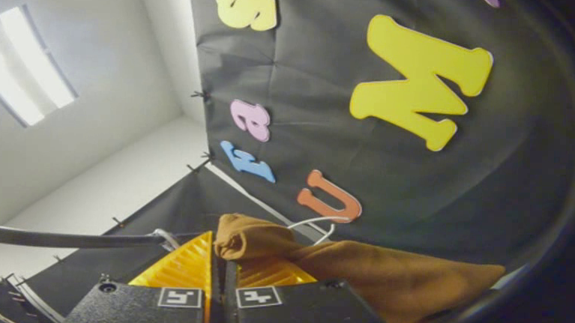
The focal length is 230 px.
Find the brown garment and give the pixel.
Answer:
(375,276)

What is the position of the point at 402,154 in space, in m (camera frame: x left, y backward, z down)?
(-0.349, -0.594, -0.024)

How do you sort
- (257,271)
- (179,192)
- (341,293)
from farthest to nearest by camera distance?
(179,192)
(257,271)
(341,293)

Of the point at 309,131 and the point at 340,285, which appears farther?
the point at 309,131

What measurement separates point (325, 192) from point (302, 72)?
1.562 feet

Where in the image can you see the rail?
(23,236)

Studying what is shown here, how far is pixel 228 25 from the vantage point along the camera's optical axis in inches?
22.19

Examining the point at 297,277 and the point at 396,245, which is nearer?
the point at 297,277

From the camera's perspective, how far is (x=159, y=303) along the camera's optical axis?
0.05 metres

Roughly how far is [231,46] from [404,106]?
1.827 ft

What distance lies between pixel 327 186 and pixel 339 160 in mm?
134

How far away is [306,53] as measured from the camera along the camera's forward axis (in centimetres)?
52.6

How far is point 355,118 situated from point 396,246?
56.5 centimetres

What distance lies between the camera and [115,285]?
2.09 inches

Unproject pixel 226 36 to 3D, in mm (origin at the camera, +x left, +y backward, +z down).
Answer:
(161, -608, -462)

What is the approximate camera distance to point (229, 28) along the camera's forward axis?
1.901 ft

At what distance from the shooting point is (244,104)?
0.80m

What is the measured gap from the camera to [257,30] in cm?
53.7

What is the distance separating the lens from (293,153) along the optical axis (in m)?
0.82
